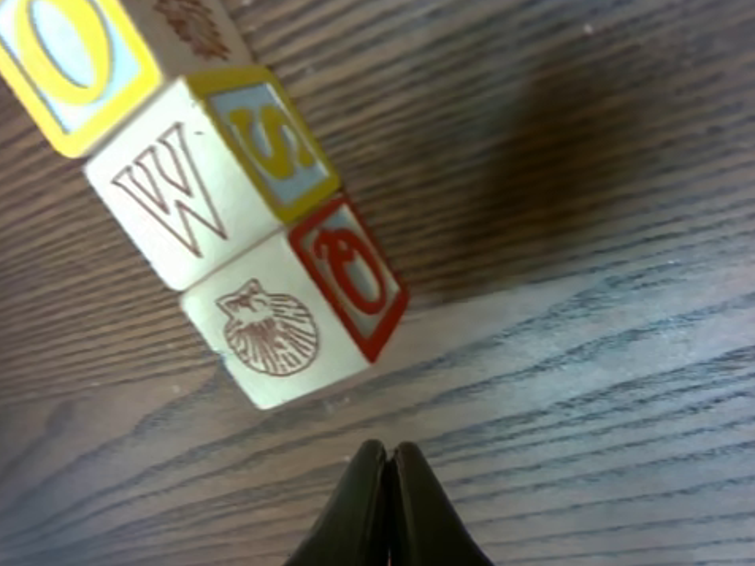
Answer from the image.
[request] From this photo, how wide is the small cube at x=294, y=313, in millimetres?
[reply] 41
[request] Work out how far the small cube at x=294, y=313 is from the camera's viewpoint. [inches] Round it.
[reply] 4
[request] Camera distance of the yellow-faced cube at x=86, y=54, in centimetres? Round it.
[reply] 9
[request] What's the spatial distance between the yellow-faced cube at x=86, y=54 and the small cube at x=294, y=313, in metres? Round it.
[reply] 0.06
